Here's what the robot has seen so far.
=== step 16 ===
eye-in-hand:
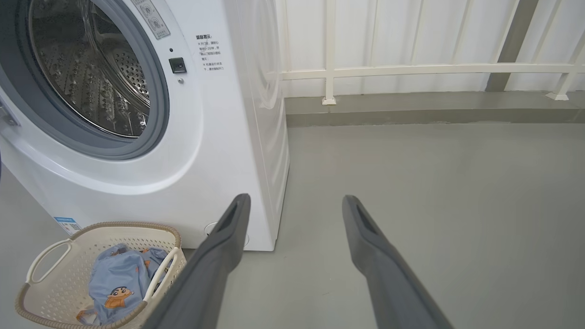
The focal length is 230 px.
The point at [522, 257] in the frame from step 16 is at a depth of 0.52 m.
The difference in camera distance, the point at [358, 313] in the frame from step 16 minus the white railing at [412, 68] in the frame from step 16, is -0.60 m.
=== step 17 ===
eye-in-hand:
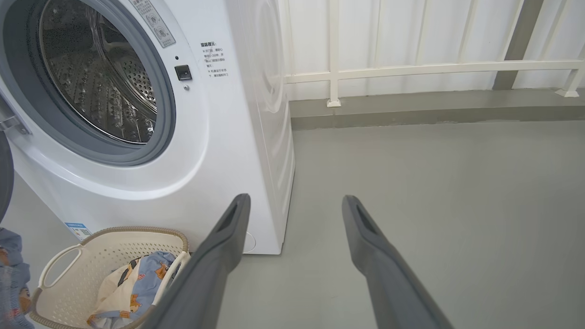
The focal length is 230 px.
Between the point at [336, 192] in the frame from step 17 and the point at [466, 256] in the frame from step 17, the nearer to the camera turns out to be the point at [466, 256] in the frame from step 17.
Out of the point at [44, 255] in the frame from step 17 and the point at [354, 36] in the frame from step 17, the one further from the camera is the point at [354, 36] in the frame from step 17.
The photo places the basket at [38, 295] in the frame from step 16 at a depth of 0.42 m.
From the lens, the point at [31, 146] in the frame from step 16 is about 0.45 m away.
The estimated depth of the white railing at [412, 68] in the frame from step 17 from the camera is 1.05 m.
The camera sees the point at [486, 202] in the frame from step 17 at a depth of 0.65 m.
